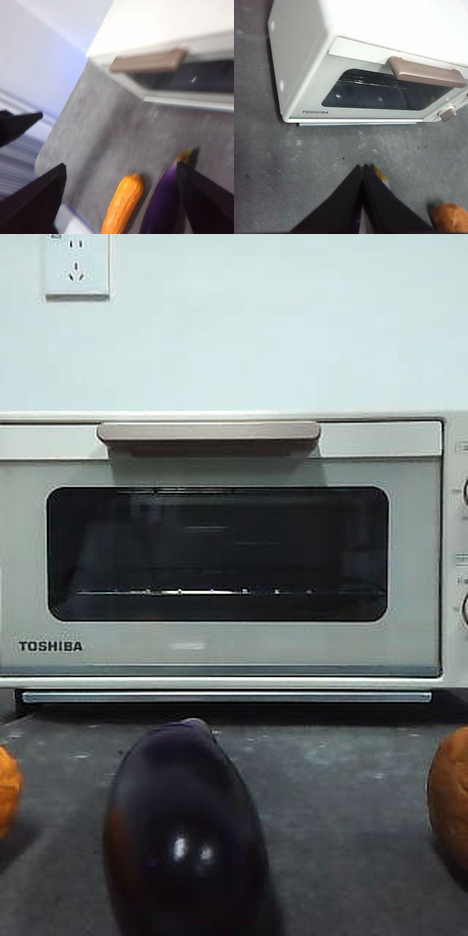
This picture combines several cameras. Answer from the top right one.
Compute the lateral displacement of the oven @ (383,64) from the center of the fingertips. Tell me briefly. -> 2.4 centimeters right, roughly.
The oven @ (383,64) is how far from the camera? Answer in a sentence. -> That's 26.6 centimeters.
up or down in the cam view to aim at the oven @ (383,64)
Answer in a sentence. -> Camera frame says up.
